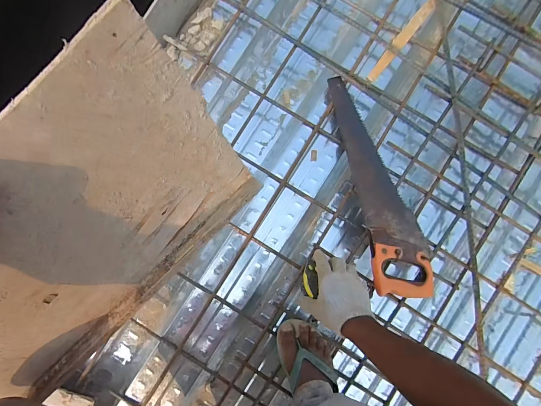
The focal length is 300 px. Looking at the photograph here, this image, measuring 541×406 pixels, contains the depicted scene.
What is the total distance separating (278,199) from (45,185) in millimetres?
482

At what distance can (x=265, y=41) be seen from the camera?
810 mm

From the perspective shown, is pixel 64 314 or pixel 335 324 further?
pixel 335 324

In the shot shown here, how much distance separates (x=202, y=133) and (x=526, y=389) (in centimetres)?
87.5

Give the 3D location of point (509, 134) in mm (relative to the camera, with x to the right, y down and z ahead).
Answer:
(539, -152, 756)

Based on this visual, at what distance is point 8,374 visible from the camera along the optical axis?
0.397 meters

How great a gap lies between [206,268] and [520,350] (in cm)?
73.3

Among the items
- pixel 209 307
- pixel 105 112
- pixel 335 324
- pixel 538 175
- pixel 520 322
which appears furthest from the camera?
pixel 538 175

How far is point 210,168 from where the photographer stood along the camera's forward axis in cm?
42.7

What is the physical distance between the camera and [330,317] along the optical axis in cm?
52.4

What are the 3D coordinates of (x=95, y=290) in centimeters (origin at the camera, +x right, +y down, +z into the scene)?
(-26.3, 13.1, 41.8)

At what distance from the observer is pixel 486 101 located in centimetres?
79.9

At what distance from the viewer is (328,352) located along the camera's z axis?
2.052ft

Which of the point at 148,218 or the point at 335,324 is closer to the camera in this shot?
the point at 148,218

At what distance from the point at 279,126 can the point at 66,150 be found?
0.564 meters

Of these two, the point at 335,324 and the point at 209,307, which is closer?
the point at 335,324

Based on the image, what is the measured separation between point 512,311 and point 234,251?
0.663m

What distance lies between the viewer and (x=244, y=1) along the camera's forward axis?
777 mm

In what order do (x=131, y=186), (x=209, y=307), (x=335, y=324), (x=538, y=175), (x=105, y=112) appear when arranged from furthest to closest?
1. (x=538, y=175)
2. (x=209, y=307)
3. (x=335, y=324)
4. (x=131, y=186)
5. (x=105, y=112)

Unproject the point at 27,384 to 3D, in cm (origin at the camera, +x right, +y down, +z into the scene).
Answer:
(-39.2, 29.2, 42.8)

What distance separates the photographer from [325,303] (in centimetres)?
54.5

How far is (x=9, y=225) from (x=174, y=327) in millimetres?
440

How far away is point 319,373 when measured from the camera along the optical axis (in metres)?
0.575
